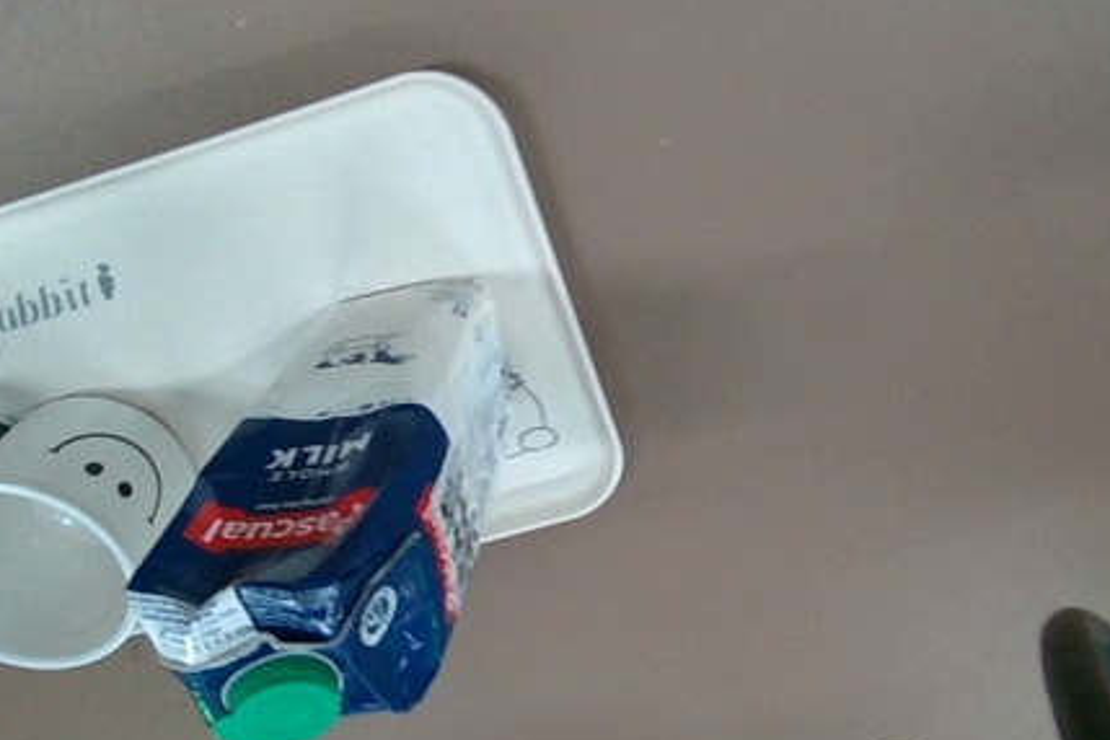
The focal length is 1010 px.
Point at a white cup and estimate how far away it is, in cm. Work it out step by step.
Position in the image: (14, 557)
Endpoints: (23, 419), (46, 669)
Span in pixels = √((46 − 23)² + (669 − 419)²) = 251 px
Actual span ≈ 10.9 cm
Distance from the camera = focal length × actual span / span in pixels = 1010 × 10.9 / 251 = 43.9 cm
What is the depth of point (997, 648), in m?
0.564
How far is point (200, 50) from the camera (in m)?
0.399
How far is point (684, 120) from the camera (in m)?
0.420
